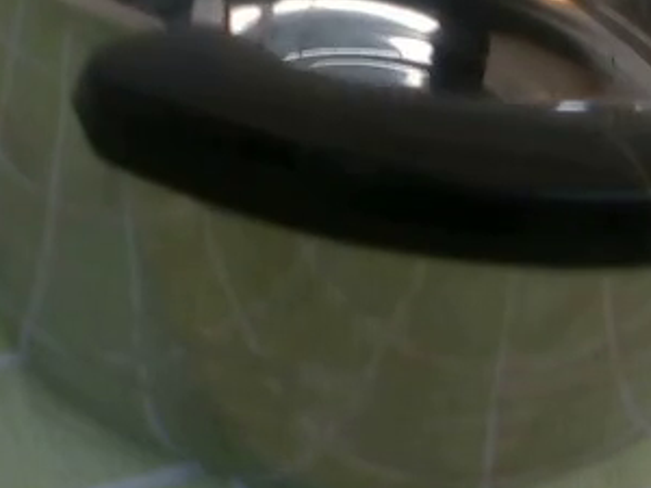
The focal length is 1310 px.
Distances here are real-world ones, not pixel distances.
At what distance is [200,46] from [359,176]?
0.025 m

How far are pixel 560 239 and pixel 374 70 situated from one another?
10.27 inches

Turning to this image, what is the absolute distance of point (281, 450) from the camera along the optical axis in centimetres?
26.5

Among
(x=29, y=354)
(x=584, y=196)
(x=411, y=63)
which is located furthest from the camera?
(x=411, y=63)

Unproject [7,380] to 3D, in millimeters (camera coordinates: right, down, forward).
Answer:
(-70, 31, 300)

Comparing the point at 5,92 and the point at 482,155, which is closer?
the point at 482,155

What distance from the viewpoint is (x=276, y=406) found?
9.95 inches

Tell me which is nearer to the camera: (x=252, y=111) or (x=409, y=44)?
(x=252, y=111)

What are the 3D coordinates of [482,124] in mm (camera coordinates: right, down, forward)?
(17, -13, 138)

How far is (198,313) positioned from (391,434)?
1.82 inches

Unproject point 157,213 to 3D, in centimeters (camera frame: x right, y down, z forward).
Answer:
(-2.8, -0.5, 22.3)

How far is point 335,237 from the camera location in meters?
0.139

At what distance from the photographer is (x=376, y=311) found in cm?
22.3

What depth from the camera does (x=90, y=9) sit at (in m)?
0.190

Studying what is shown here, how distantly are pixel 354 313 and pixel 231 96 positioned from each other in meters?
0.092

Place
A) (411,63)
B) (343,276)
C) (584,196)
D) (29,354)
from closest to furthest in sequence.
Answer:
(584,196)
(343,276)
(29,354)
(411,63)

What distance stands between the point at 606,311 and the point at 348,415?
5.4 cm

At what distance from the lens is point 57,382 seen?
11.60 inches

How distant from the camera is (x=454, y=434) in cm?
25.6

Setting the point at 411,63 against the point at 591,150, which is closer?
the point at 591,150

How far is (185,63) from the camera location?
0.463 ft

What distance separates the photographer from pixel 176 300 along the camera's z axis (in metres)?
0.239

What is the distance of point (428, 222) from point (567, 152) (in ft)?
0.054
